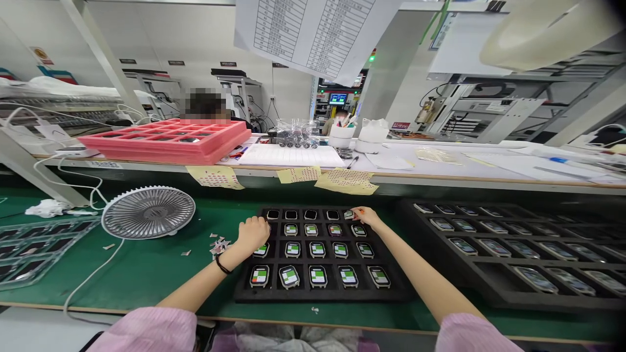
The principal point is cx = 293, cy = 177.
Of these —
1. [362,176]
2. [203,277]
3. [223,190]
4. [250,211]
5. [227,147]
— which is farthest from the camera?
[223,190]

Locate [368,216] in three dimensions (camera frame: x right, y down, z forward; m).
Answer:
(0.213, 0.146, 0.440)

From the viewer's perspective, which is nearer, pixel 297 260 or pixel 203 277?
pixel 203 277

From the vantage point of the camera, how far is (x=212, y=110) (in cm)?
126.4

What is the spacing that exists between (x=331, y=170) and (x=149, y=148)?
476 mm

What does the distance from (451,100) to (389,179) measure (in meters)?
1.213

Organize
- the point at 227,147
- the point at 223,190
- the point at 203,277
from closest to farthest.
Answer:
the point at 203,277
the point at 227,147
the point at 223,190

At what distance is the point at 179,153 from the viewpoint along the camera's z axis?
39.7 cm

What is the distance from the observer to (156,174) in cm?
91.2

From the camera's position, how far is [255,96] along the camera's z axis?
9.418 feet

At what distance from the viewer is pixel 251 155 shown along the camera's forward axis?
1.607 ft

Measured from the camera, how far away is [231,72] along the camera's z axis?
5.719ft

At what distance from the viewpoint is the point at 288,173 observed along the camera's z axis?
0.446 m

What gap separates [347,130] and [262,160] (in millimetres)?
355

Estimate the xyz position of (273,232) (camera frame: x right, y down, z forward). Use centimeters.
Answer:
(-5.6, 21.3, 45.2)

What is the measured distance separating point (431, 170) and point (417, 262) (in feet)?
1.096

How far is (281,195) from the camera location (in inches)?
27.01

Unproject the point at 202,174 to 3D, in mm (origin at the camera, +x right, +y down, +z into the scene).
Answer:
(-275, -10, 474)

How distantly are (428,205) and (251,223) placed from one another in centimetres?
55.4

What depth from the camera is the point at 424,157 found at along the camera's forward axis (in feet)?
1.835

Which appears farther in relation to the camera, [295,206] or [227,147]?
[295,206]

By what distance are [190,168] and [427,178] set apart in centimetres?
68.7
